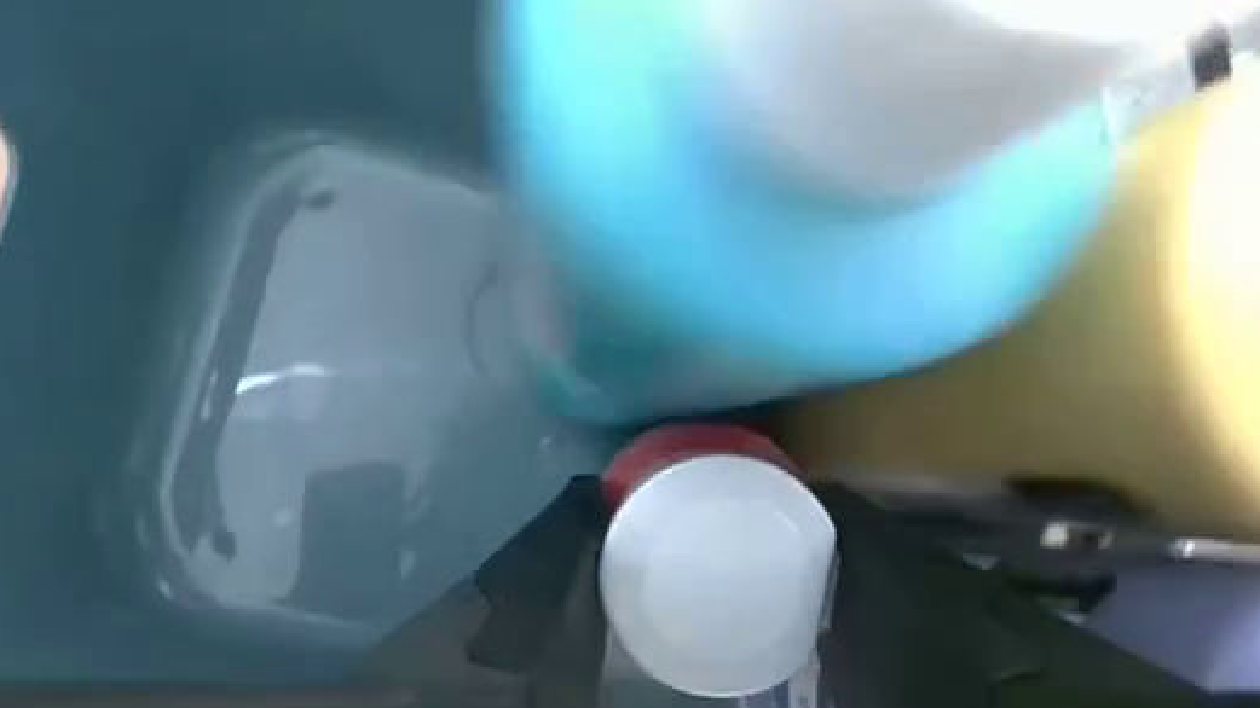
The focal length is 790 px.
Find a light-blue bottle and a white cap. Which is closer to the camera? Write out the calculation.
Light-blue bottle: pixel (823, 211), depth ~ 5.5 cm
White cap: pixel (714, 571), depth ~ 8.6 cm
Comparison: 5.5 < 8.6
Closer: light-blue bottle
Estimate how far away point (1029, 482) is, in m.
0.082
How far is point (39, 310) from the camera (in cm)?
13.8
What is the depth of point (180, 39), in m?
0.141
